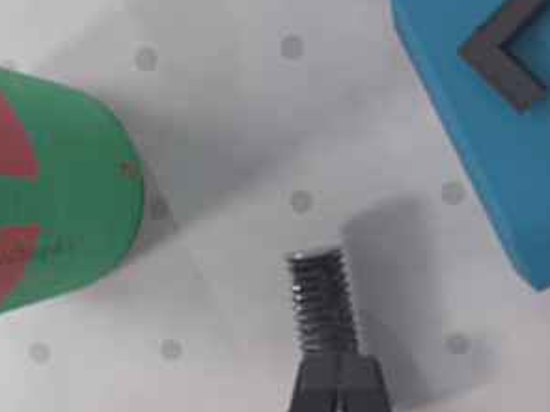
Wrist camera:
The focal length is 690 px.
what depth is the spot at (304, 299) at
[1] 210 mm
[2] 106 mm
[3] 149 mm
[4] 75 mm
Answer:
[1] 210 mm
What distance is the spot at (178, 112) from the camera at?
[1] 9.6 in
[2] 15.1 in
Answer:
[1] 9.6 in
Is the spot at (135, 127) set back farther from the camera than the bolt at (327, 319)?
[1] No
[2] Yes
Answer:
[2] Yes
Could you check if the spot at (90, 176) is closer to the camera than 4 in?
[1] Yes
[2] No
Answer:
[2] No
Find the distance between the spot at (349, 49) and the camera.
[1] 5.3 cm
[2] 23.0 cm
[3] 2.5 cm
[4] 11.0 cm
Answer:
[2] 23.0 cm
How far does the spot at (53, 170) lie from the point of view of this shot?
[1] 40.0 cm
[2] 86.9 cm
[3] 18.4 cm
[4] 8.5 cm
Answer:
[3] 18.4 cm
